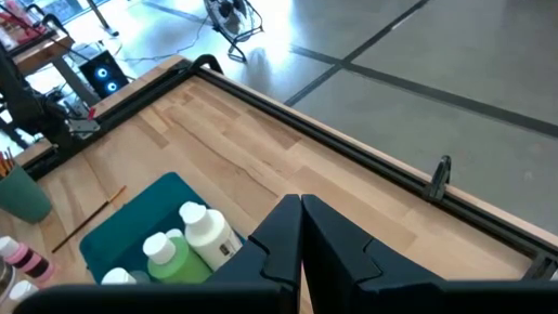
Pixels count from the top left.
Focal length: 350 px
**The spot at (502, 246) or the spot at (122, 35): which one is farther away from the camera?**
the spot at (122, 35)

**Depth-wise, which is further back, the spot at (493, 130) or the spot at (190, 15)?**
the spot at (190, 15)

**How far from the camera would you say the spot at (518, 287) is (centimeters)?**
3.6 centimeters

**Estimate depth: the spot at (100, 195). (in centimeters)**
71.4 centimeters

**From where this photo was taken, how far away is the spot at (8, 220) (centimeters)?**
74.4 centimeters

